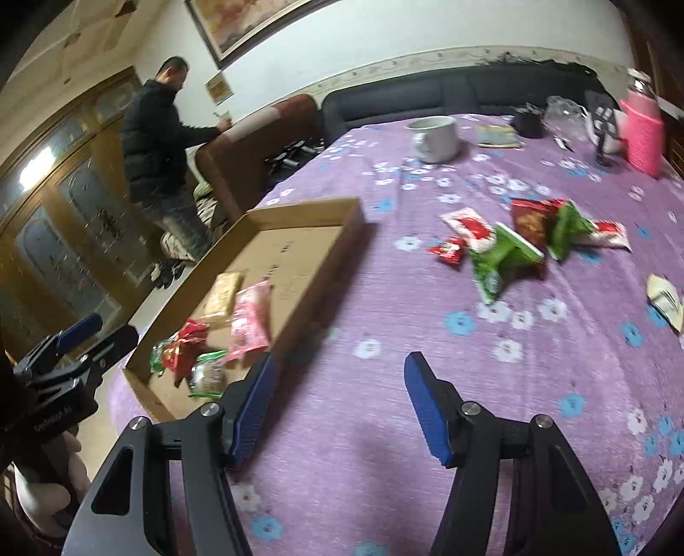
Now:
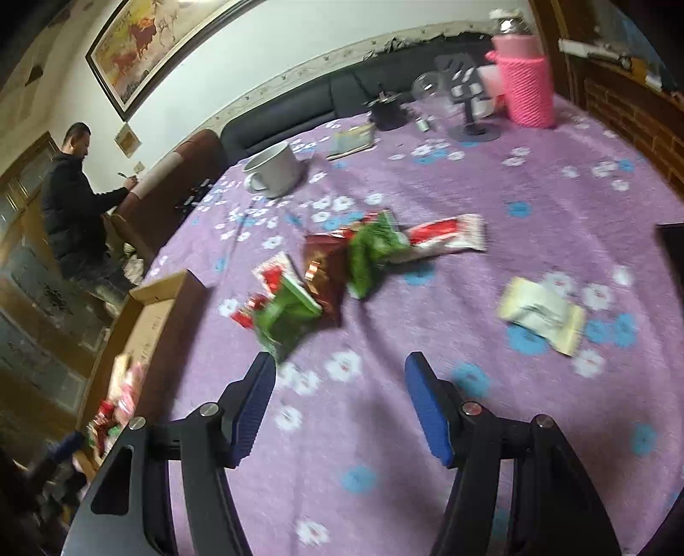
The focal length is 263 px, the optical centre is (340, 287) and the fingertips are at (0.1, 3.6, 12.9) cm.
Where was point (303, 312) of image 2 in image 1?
[526, 257]
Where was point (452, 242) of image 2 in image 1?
[614, 239]
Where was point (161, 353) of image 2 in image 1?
[322, 274]
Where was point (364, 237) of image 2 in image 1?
[568, 212]
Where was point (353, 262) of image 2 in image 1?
[556, 230]
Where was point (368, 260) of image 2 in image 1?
[567, 232]
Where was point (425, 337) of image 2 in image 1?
[604, 300]
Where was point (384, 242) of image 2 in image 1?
[581, 222]
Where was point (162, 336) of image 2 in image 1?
[328, 256]
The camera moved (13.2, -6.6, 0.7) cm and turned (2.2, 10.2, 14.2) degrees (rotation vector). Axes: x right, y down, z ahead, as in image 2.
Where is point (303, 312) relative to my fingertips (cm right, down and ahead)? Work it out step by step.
In image 1: (526, 257)
Lens distortion: too large to triangulate
Depth ≈ 18.6 cm
Right of the camera = (x - centre x) * depth / focal length = (303 - 340) * 18.6 / 263 = -2.6 cm
Down from the camera = (y - centre y) * depth / focal length = (312 - 287) * 18.6 / 263 = 1.8 cm
From the fingertips = (right, down, depth) - fingertips = (-2.6, 1.8, 18.6) - (0.1, 3.6, 12.9) = (-2.7, -1.8, 5.7) cm
Between the fingers? no
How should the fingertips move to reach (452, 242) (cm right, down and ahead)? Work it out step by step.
In image 1: (614, 239)
Lens distortion: too large to triangulate
Depth ≈ 18.1 cm
Right of the camera ≈ 8.3 cm
Down from the camera ≈ -3.3 cm
From the fingertips = (right, down, depth) - fingertips = (8.3, -3.3, 18.1) - (0.1, 3.6, 12.9) = (8.2, -6.9, 5.2) cm
Between the fingers? no
